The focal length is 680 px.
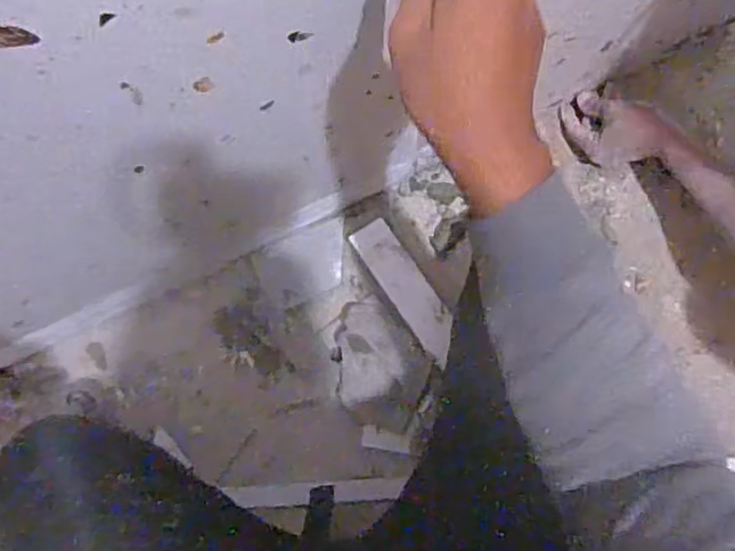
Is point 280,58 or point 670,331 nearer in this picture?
point 280,58

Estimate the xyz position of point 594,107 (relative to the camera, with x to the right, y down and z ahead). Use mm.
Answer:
(269, -198, 791)

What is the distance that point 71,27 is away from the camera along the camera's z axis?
342 millimetres

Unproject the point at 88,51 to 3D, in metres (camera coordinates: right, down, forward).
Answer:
(-0.144, -0.116, 0.363)

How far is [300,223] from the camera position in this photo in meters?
0.789

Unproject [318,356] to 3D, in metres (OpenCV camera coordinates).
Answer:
(-0.057, 0.096, 0.796)

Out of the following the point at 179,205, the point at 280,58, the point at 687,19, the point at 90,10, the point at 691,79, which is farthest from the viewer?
the point at 691,79

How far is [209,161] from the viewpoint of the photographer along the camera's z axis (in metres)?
0.553

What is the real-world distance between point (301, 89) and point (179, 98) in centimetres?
9.0

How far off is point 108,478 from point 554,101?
2.081ft

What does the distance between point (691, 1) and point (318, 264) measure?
489 mm

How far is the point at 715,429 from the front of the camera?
769 millimetres

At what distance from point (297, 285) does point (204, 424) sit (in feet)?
0.637

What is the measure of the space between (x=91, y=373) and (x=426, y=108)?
24.22 inches

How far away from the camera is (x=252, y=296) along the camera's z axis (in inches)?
31.53

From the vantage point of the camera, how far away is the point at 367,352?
2.488 ft

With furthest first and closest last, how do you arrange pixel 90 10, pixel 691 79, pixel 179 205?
pixel 691 79, pixel 179 205, pixel 90 10

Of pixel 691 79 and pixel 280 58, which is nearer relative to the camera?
pixel 280 58

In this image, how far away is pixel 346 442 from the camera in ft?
2.565

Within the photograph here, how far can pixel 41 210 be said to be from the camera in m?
0.500

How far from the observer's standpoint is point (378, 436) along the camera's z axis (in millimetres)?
775

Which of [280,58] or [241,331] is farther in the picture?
[241,331]
